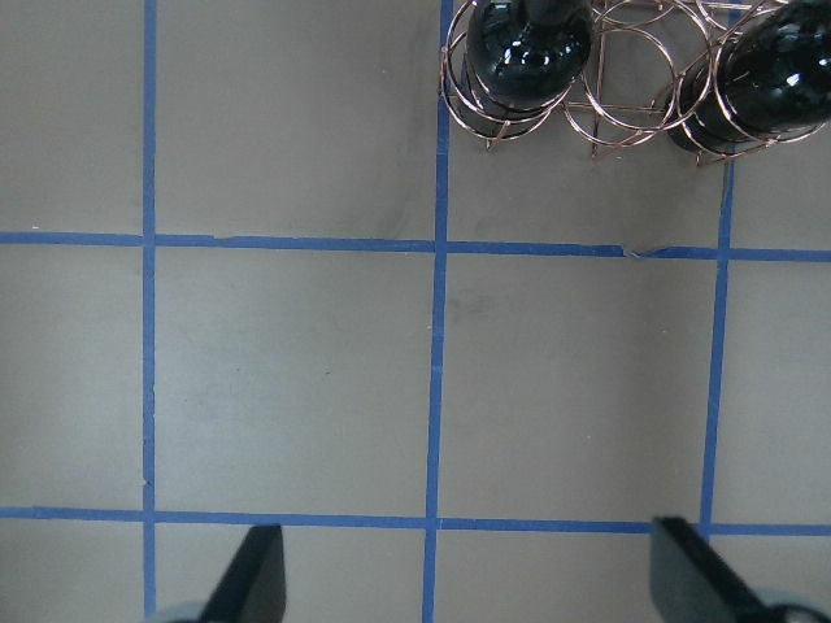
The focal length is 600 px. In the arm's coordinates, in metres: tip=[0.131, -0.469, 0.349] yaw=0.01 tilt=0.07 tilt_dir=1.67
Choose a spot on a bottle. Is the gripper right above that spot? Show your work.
Bottle: pixel (526, 46)
Going straight down, the gripper lands at: (437, 371)
Gap right in the picture ≈ 0.046 m
Gap up in the picture ≈ 0.195 m
Picture right, in the arm's axes = (cos(yaw), sin(yaw)) = (cos(0.01), sin(0.01)) = (1.000, 0.010)
Picture up, in the arm's axes = (-sin(yaw), cos(yaw)) = (-0.010, 1.000)
Move = gap right * picture right + gap up * picture up = 0.046 * (1.000, 0.010) + 0.195 * (-0.010, 1.000) = (0.044, 0.195) m
Goal = tip + move = (0.131, -0.469) + (0.044, 0.195) = (0.175, -0.274) m
Length of the move = sqrt(0.044^2 + 0.195^2) = 0.200 m
Lined up (within 0.02 m)? 0.200 >= 0.02, so no
